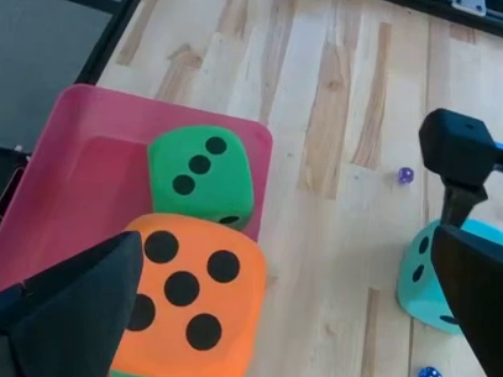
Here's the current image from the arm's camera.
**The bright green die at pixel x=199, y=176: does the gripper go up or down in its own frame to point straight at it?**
Down

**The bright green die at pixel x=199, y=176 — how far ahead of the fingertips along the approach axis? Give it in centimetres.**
19.6 centimetres

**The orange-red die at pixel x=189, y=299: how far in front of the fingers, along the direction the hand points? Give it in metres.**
0.067 metres

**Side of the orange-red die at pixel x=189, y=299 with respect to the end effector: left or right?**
Left

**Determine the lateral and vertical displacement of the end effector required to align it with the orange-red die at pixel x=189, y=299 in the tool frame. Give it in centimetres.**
Left: 4.4 centimetres, down: 6.5 centimetres

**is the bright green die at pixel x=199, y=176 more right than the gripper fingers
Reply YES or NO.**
NO

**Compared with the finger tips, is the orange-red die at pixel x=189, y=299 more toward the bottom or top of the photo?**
Bottom

